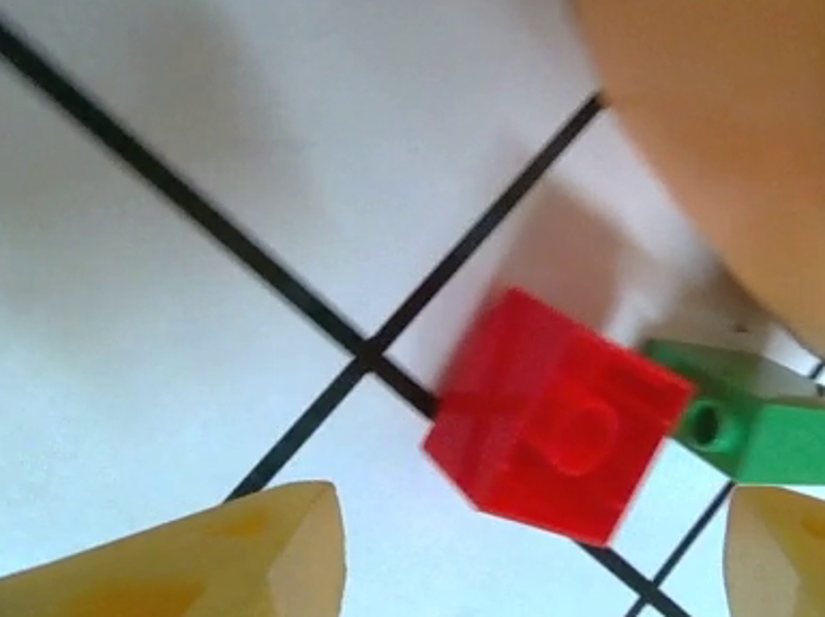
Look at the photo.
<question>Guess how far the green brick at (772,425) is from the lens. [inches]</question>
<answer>approx. 6.0in</answer>
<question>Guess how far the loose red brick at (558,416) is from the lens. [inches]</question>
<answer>approx. 5.2in</answer>
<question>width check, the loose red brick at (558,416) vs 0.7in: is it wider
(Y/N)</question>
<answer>Y</answer>
